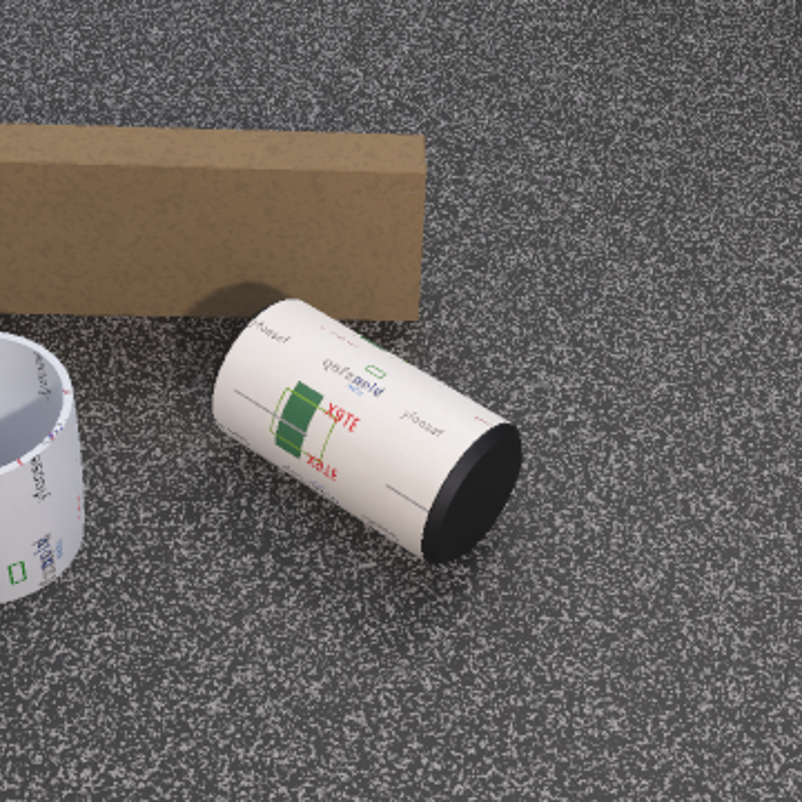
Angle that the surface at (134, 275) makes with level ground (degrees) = 90
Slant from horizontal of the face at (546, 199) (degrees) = 0
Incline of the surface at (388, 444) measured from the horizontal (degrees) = 37
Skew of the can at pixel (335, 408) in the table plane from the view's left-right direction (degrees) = 39
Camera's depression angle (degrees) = 46
